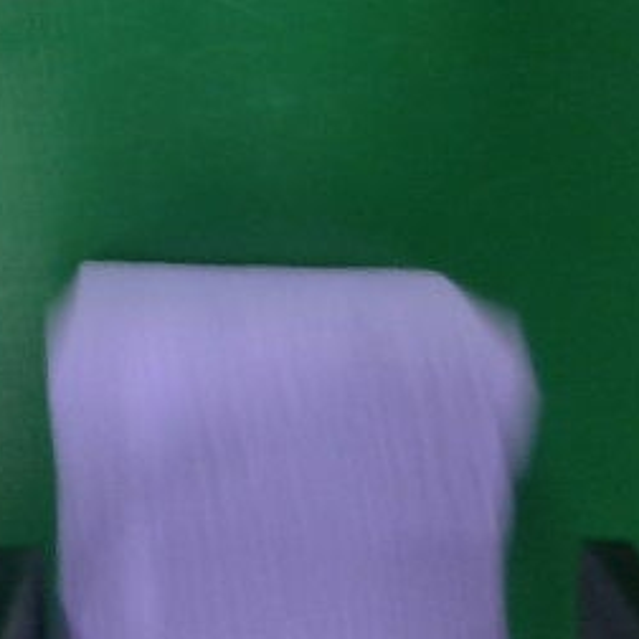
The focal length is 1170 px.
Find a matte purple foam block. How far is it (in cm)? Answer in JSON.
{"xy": [292, 442], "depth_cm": 16.9}
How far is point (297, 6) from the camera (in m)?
0.195
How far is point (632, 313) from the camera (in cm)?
19.8
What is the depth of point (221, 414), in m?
0.168
